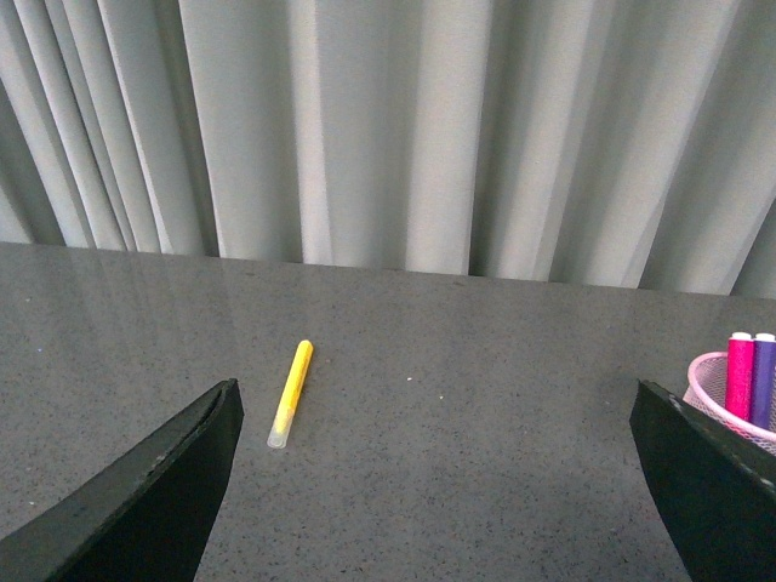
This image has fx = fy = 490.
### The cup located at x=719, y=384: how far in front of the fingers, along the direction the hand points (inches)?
8.9 inches

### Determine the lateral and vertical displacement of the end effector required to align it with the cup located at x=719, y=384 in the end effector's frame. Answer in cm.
Right 26.3 centimeters; down 18.8 centimeters

